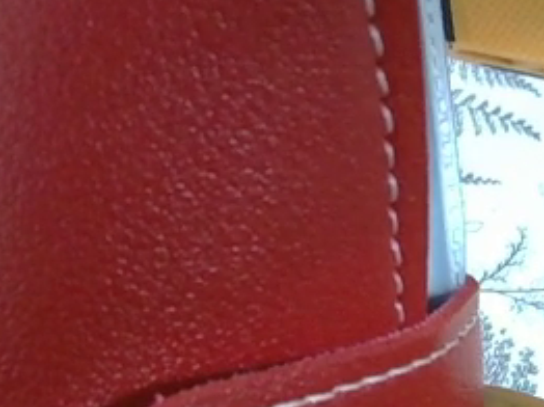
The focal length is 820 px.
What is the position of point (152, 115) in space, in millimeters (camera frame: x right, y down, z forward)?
(-8, -6, 52)

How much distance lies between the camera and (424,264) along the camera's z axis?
0.065 m

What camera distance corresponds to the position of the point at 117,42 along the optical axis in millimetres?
51

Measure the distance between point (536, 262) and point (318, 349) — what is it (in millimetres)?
238

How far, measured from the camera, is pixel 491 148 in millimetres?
299

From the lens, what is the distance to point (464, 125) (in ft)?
0.982

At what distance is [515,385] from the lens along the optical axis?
0.855ft

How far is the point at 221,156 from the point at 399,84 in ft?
0.045

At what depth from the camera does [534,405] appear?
0.090 m

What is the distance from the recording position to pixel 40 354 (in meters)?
0.055

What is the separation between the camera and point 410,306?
0.212 feet

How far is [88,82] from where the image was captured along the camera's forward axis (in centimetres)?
5.1

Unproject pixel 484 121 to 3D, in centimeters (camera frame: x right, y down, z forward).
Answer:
(7.6, -3.0, 30.4)

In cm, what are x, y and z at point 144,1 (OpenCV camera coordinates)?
(-0.8, -1.3, 5.0)

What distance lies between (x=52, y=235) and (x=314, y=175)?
18 millimetres
